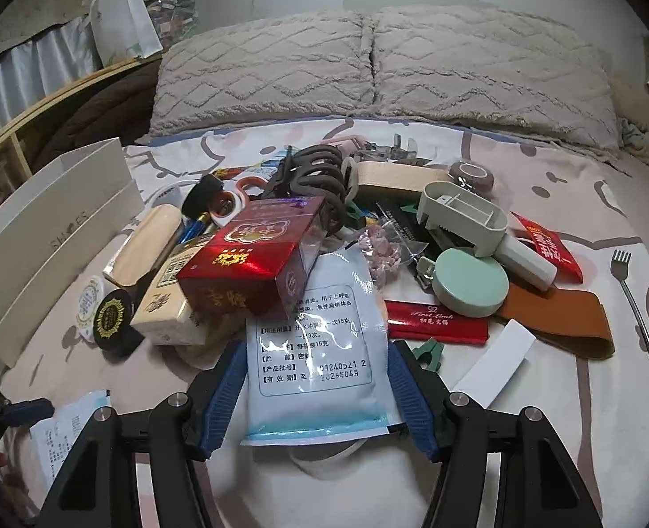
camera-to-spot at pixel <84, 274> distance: 238 millimeters
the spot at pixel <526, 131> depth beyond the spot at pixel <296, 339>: 296 millimeters
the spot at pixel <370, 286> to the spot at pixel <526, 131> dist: 571 millimeters
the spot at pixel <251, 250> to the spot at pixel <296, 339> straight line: 45 millimeters
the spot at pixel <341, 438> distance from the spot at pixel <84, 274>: 338 millimeters
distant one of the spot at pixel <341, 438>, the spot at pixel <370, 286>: the spot at pixel <370, 286>
